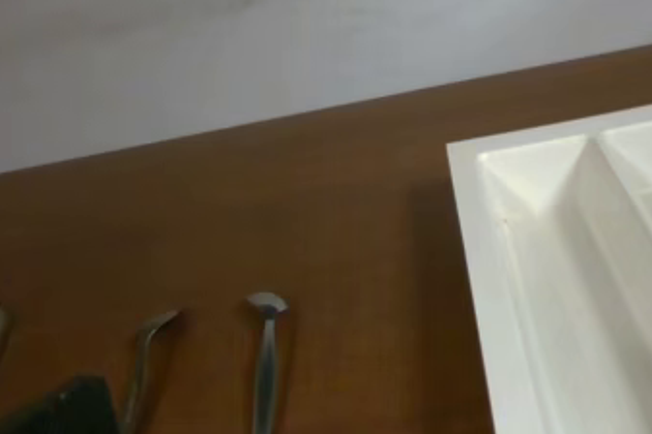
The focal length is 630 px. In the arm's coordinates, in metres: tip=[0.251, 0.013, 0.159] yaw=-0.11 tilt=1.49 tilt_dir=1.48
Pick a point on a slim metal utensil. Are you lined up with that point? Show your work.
Slim metal utensil: pixel (132, 413)
Spot straight below the gripper: below the image
Error right in the image ≈ -0.188 m
Error up in the image ≈ 0.158 m
Image right, in the arm's axes = (cos(yaw), sin(yaw)) = (cos(-0.11), sin(-0.11)) = (0.994, -0.110)
Image up, in the arm's axes = (-sin(yaw), cos(yaw)) = (0.110, 0.994)
Move = error right · image right + error up · image up = -0.188 · (0.994, -0.110) + 0.158 · (0.110, 0.994) = (-0.169, 0.178) m
Goal = tip + move = (0.251, 0.013) + (-0.169, 0.178) = (0.082, 0.191) m
Length of the move = √((-0.169)² + 0.178²) = 0.245 m
Lined up (within 0.02 m)? 0.245 ≥ 0.02, so no
